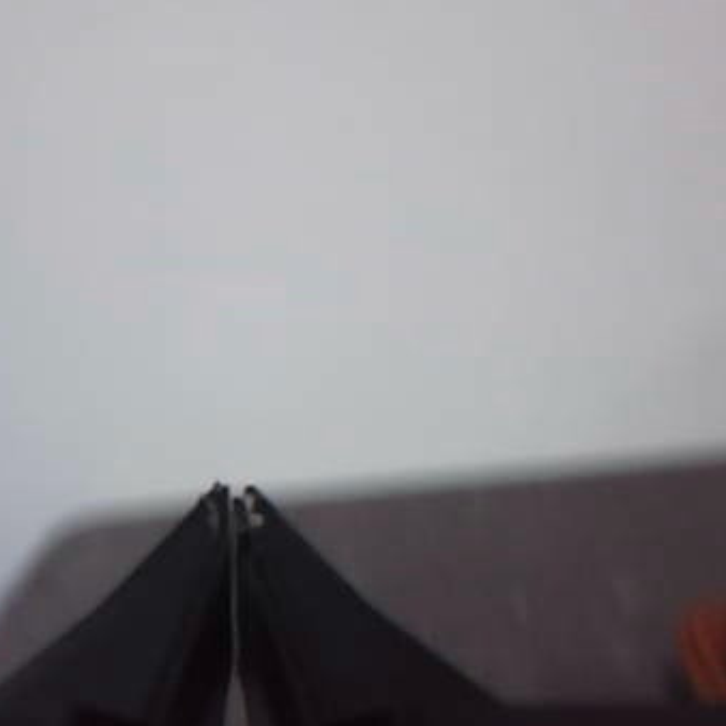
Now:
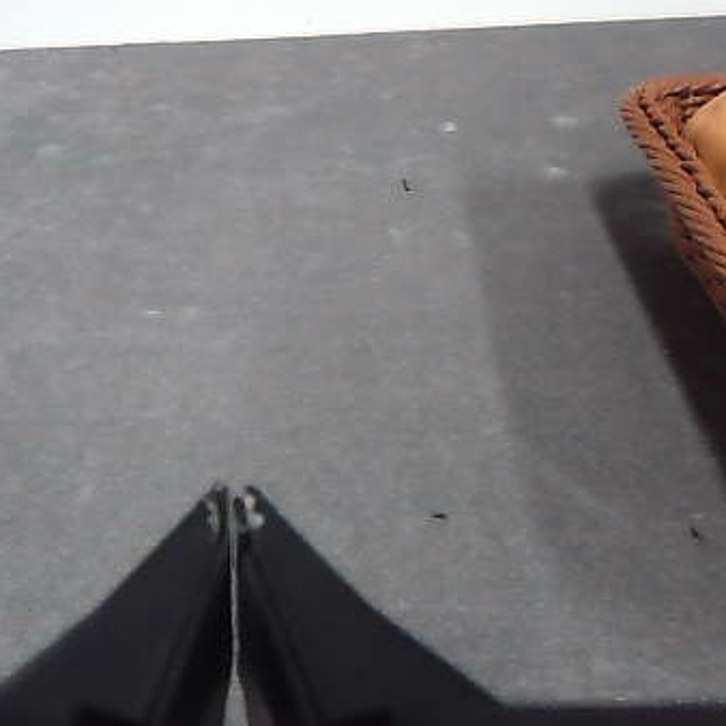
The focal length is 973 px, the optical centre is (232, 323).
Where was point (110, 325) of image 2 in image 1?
out of view
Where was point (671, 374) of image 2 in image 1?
out of view
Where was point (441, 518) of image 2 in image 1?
out of view
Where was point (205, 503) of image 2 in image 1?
on the gripper
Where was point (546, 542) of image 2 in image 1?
out of view
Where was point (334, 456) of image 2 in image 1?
out of view
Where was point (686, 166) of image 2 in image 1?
out of view
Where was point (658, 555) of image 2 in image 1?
out of view
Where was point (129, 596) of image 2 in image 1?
on the gripper
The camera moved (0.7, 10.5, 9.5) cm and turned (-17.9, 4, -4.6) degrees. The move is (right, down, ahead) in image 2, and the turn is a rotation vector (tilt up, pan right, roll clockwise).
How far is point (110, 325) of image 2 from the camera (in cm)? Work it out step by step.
In image 1: out of view, so can't triangulate
Estimated depth ≈ 40.4 cm
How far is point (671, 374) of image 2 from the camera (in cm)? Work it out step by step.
In image 1: out of view, so can't triangulate
Estimated depth ≈ 34.8 cm
